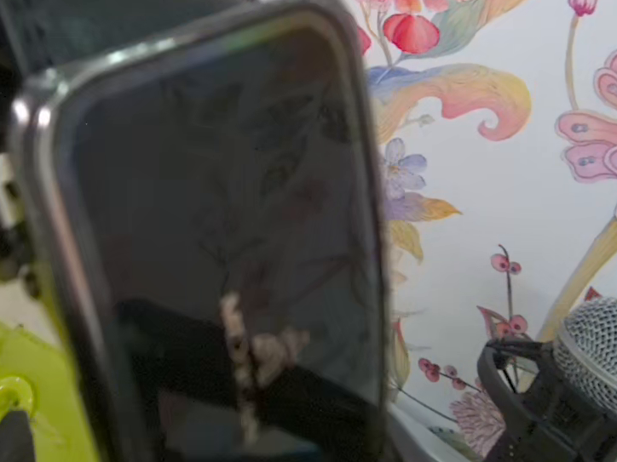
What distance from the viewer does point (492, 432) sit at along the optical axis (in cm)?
53.7

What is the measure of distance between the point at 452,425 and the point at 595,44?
1.019ft

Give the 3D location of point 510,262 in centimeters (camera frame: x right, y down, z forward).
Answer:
(14.1, 1.6, 46.7)

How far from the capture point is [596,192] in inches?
16.72

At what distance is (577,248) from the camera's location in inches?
17.52

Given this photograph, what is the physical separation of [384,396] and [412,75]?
0.377 metres

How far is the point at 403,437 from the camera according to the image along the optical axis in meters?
0.090

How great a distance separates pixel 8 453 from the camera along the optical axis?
0.250 ft

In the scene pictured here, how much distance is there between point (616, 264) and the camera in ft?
1.446

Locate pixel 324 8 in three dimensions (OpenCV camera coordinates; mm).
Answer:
(1, -22, 60)

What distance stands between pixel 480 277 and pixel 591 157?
11.5 cm

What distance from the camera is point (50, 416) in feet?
0.693

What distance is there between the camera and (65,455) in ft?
0.670

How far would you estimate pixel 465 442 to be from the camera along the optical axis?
549 millimetres

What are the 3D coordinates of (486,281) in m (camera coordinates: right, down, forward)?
(0.127, 0.030, 0.481)
